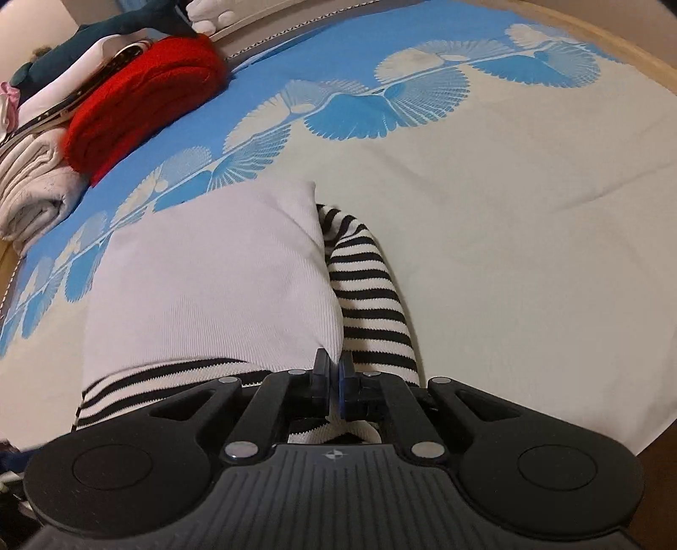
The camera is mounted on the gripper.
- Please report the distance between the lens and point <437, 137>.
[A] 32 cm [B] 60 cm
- [A]
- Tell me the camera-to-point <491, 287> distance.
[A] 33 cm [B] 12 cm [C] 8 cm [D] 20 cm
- [D]
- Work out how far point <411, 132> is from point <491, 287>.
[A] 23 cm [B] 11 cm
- [A]
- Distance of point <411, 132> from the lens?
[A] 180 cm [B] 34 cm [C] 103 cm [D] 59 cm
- [B]
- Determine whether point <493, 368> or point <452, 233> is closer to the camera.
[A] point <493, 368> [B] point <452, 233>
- [A]
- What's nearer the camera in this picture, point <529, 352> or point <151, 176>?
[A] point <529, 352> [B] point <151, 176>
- [A]
